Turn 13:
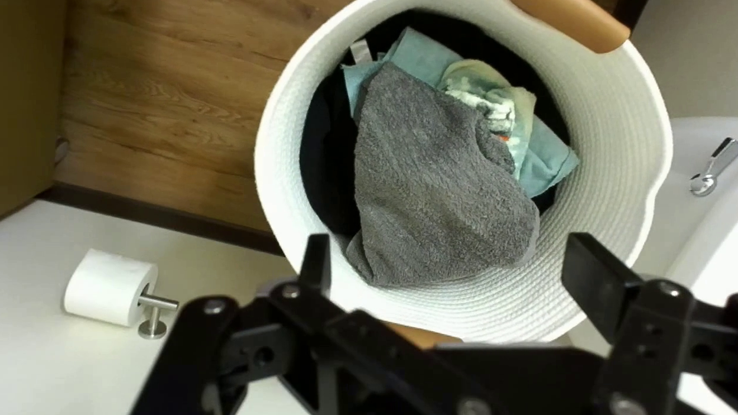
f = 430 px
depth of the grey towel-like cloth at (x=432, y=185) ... 18 inches
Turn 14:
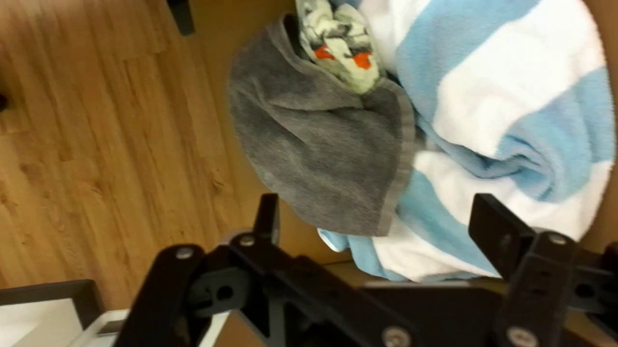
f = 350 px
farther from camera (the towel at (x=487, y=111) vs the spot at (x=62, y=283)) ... The spot at (x=62, y=283)
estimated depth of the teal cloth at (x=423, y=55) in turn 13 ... 21 inches
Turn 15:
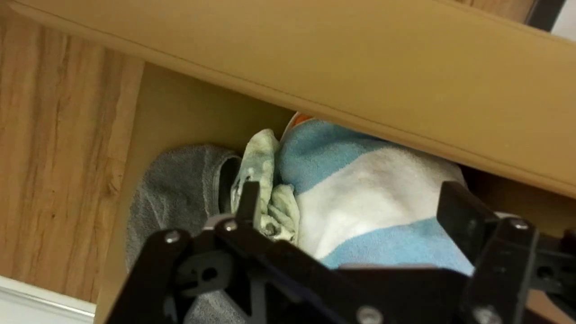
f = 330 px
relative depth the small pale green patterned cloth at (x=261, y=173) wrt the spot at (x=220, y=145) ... -3 inches
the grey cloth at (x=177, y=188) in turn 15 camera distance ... 18 inches
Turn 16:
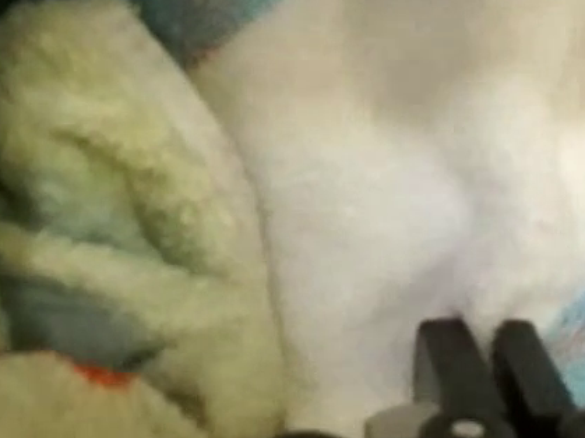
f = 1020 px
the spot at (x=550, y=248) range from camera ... 6 inches
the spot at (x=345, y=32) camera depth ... 6 inches
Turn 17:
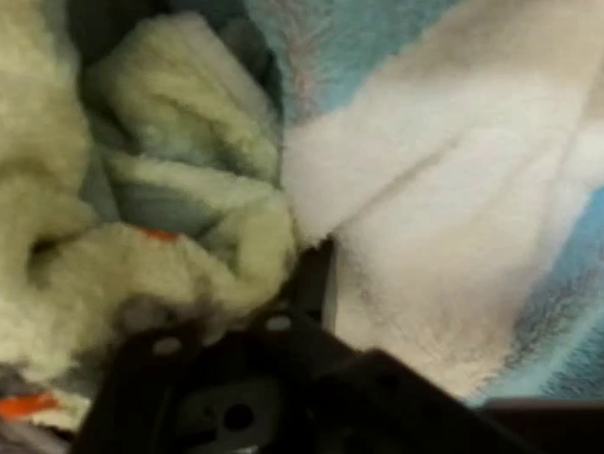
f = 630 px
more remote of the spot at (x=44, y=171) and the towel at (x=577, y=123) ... The towel at (x=577, y=123)
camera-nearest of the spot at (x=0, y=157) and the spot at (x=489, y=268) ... The spot at (x=0, y=157)
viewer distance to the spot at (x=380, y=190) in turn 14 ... 19 inches
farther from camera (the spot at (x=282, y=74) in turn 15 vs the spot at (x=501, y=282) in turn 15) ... The spot at (x=282, y=74) in turn 15
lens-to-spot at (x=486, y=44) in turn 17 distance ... 6 inches
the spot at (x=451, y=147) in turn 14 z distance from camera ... 18 inches
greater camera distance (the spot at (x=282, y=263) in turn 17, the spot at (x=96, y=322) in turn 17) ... The spot at (x=282, y=263) in turn 17
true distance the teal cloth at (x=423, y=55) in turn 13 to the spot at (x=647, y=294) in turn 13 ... 18 inches
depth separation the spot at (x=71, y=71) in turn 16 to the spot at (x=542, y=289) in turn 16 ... 1 inch
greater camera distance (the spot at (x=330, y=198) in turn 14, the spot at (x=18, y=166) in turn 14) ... The spot at (x=18, y=166) in turn 14
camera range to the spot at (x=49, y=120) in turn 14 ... 47 inches
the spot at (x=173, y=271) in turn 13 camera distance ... 39 inches
